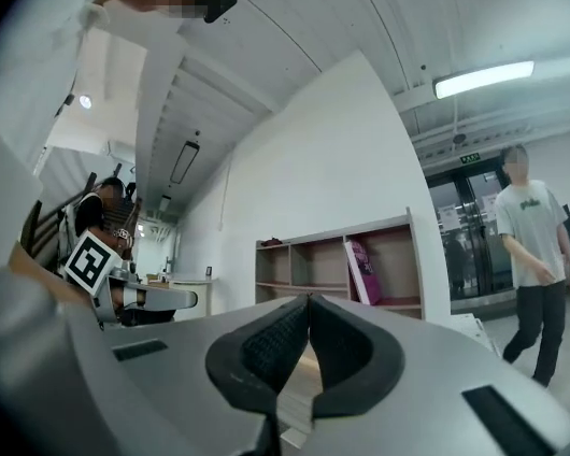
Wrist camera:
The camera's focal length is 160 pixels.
Which is farther away in this picture, the spot at pixel column 438, row 262 or the spot at pixel column 266, row 172?
spot at pixel column 266, row 172
Tell me the distance from the viewpoint to the book @ column 358, row 269. (Unit: m) Round it.
0.5
How long would a straight line from the spot at pixel column 416, row 84 to the spot at pixel column 435, row 184 be, in m? Round it.
2.1
Guess how far the spot at pixel column 187, row 97 is from the lens. (Unit: m) Round it.
1.5
From the camera, how far is the spot at pixel column 435, row 184, in m? Round it.
2.3
From the camera, how far is the spot at pixel column 442, row 138, in m? Round it.
1.4
